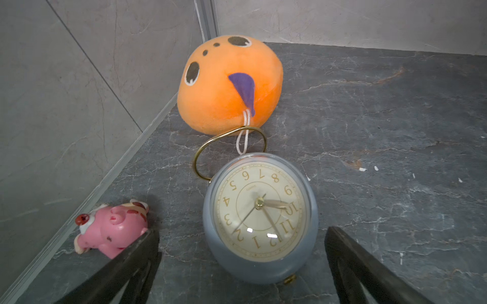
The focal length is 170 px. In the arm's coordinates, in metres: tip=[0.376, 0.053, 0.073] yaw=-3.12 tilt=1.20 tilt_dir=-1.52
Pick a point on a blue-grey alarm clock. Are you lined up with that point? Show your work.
Blue-grey alarm clock: at (260, 224)
Spot straight below the gripper: (245, 249)
Gap right in the picture: about 0.010 m
Gap up in the picture: about 0.014 m
Picture right, in the arm's axes = (cos(yaw), sin(yaw)) = (cos(-3.12), sin(-3.12)) = (-1.000, -0.022)
Picture up, in the arm's axes = (-sin(yaw), cos(yaw)) = (0.022, -1.000)
Move = gap right * picture right + gap up * picture up = 0.010 * (-1.000, -0.022) + 0.014 * (0.022, -1.000) = (-0.010, -0.014) m
New position = tip + move = (0.376, 0.053) + (-0.010, -0.014) = (0.366, 0.039) m
Distance to move = sqrt((-0.010)^2 + (-0.014)^2) = 0.017 m
Lined up (within 0.02 m)? 0.017 < 0.02, so yes
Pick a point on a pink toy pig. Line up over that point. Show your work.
Pink toy pig: at (113, 231)
Spot straight below the gripper: (245, 249)
Gap right in the picture: about -0.106 m
Gap up in the picture: about 0.016 m
Picture right, in the arm's axes = (cos(yaw), sin(yaw)) = (cos(-3.12), sin(-3.12)) = (-1.000, -0.022)
Picture up, in the arm's axes = (-sin(yaw), cos(yaw)) = (0.022, -1.000)
Move = gap right * picture right + gap up * picture up = -0.106 * (-1.000, -0.022) + 0.016 * (0.022, -1.000) = (0.106, -0.014) m
New position = tip + move = (0.376, 0.053) + (0.106, -0.014) = (0.482, 0.039) m
Distance to move = sqrt(0.106^2 + (-0.014)^2) = 0.107 m
Lined up before moving (within 0.02 m)? 0.107 >= 0.02, so no
